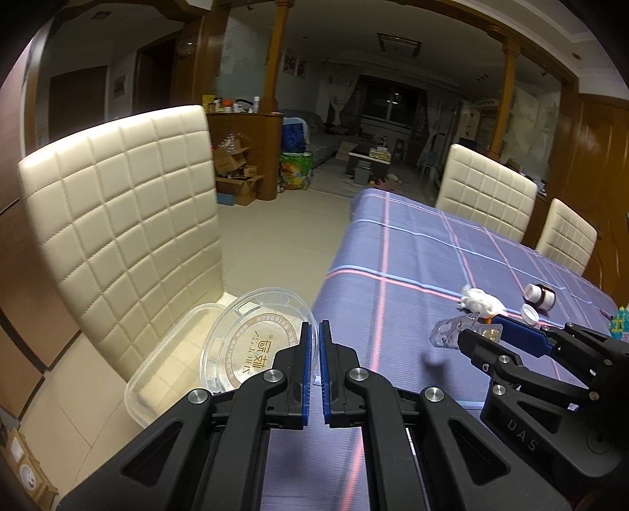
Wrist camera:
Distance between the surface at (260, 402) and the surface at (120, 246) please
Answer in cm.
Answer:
38.3 centimeters
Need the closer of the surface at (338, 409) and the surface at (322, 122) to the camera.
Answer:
the surface at (338, 409)
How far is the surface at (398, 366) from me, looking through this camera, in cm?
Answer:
20.5 centimeters
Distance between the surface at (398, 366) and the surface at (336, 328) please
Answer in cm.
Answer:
7.3 centimeters
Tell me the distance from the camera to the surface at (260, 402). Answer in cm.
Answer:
6.5 centimeters
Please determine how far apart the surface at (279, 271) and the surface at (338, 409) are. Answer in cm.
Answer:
144.9 centimeters
